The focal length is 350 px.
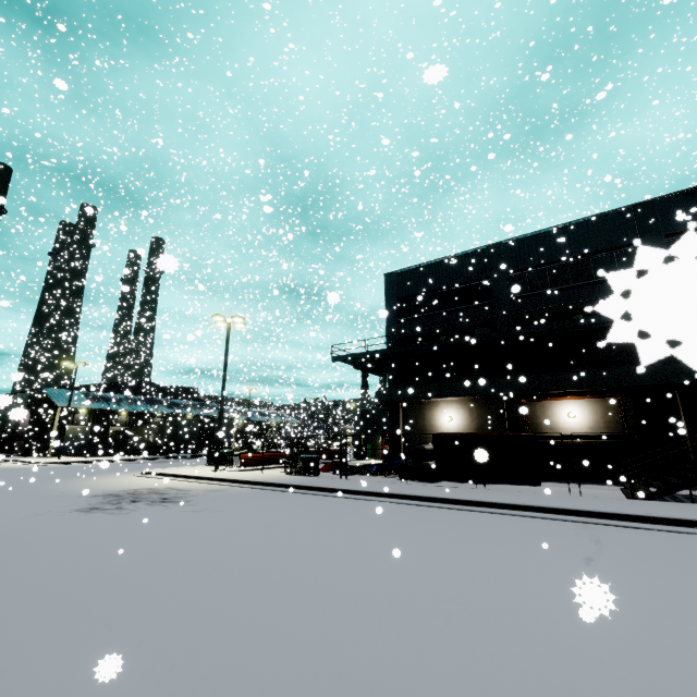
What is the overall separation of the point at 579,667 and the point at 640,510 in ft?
28.0

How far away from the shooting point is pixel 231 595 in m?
5.02

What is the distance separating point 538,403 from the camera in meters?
20.7

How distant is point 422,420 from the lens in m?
24.4

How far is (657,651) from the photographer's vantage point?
3.66 metres

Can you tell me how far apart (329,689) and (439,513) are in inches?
320

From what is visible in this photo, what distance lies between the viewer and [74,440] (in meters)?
43.8

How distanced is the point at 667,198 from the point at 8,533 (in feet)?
102

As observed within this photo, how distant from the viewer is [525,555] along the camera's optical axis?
6.66 m

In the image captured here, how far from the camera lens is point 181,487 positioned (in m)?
16.3

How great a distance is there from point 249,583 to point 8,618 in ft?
9.67

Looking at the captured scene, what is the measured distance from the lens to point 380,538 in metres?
7.85

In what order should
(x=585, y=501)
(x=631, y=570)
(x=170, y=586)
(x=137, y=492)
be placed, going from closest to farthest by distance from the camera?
(x=170, y=586), (x=631, y=570), (x=585, y=501), (x=137, y=492)

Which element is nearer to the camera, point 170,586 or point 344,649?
point 344,649

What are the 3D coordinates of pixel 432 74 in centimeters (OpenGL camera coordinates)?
(55, 179, -228)

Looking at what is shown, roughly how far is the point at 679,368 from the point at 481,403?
960cm

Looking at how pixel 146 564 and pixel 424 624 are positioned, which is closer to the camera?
pixel 424 624

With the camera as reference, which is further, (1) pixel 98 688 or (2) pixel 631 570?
(2) pixel 631 570

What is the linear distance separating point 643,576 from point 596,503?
564 cm

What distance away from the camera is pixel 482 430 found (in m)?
22.1

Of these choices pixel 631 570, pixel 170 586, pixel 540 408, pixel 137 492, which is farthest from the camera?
pixel 540 408

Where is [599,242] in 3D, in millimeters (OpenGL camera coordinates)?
(14935, 6318, -20734)

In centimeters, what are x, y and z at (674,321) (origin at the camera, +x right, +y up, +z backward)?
(44, 4, -47)
